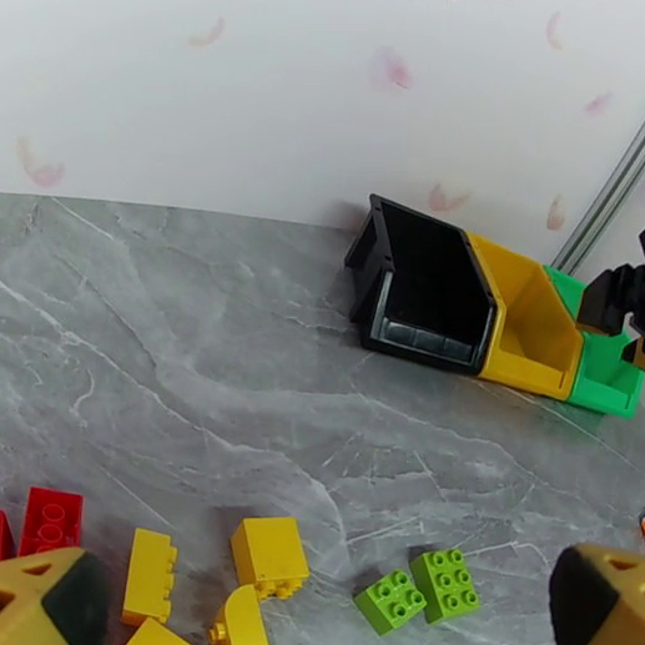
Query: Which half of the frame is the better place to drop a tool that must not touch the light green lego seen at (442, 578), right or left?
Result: Left
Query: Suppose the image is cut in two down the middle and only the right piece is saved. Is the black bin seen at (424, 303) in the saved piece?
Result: Yes
